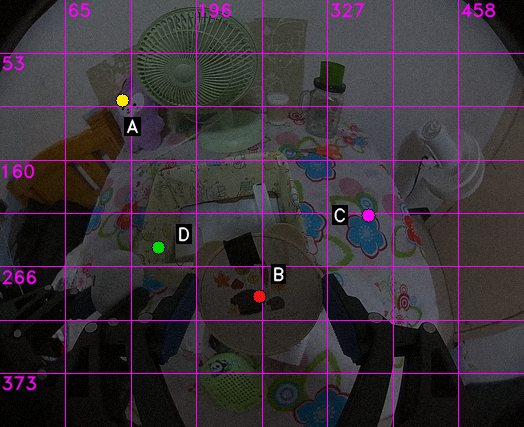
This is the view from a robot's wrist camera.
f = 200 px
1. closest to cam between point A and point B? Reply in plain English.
Weighing point A against point B for camera distance, the nearer is point B.
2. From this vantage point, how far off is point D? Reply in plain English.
From the lens, point D is about 24.4 centimetres away.
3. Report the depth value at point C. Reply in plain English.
The z-distance from the camera to point C is 33.2 centimetres.
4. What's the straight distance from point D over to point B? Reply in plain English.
From point D to point B it is 19.1 centimetres.
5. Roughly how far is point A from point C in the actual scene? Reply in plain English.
From point A to point C it is 62.5 centimetres.
